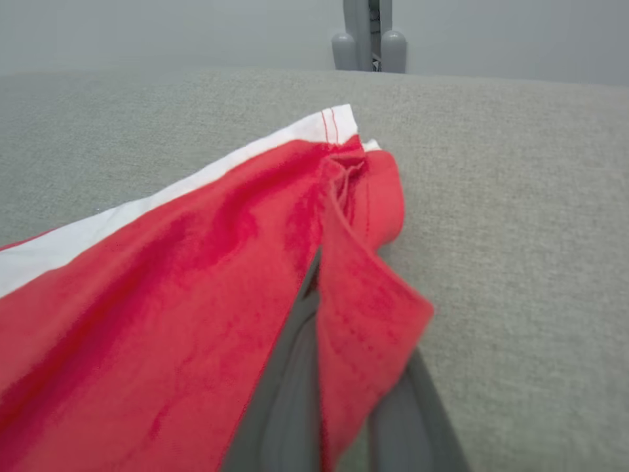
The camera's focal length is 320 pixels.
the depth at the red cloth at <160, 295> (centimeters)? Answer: 14.5
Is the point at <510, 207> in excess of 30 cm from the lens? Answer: no
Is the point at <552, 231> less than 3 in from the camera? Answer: no
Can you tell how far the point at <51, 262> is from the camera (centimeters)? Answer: 17.3
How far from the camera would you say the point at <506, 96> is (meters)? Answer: 0.196
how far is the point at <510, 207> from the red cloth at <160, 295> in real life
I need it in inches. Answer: 6.6
